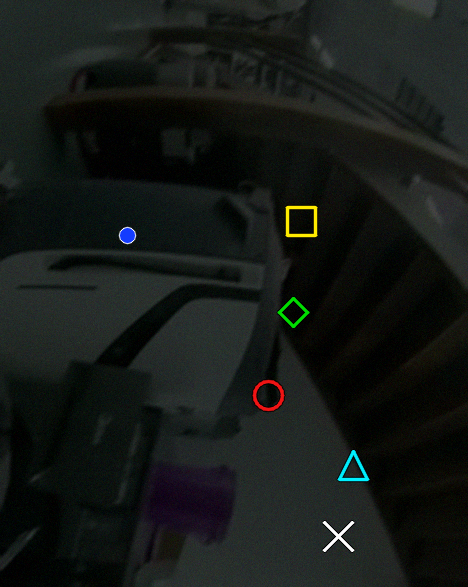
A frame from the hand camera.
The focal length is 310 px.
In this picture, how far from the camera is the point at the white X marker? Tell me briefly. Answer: It's roughly 5.1ft from the lens.
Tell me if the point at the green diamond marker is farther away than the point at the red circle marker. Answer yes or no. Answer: yes
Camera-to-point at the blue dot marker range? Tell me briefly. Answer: About 2.9ft from the camera.
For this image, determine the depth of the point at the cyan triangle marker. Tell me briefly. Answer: Estimated at 5.9ft.
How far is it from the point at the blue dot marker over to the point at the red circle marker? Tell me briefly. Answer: Best guess: 2.1ft.
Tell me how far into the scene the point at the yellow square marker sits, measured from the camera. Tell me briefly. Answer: Estimated at 6.4ft.
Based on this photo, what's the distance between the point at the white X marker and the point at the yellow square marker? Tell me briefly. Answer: That's roughly 6.2ft.
